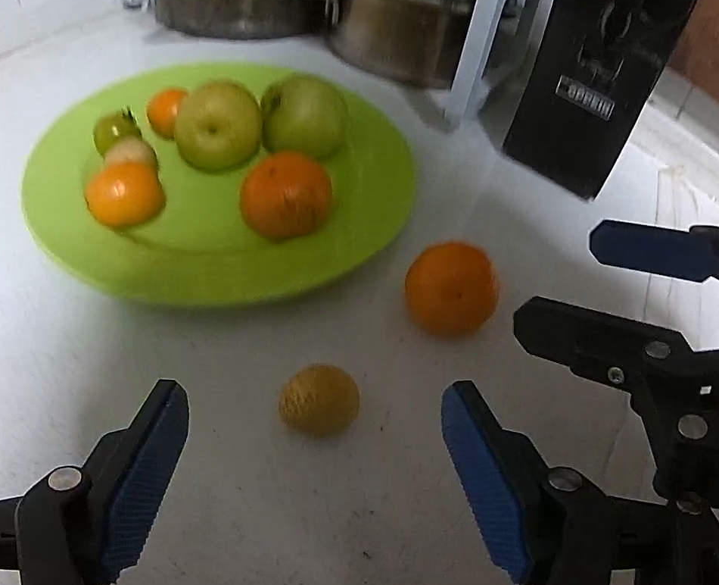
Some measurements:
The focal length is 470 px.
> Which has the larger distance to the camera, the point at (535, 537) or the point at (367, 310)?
The point at (367, 310)
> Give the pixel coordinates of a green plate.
(359, 239)
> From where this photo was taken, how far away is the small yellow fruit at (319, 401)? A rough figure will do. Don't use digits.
Sixteen centimetres
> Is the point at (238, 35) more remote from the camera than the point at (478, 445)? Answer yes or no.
Yes
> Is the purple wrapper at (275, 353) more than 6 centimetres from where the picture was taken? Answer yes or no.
Not in view
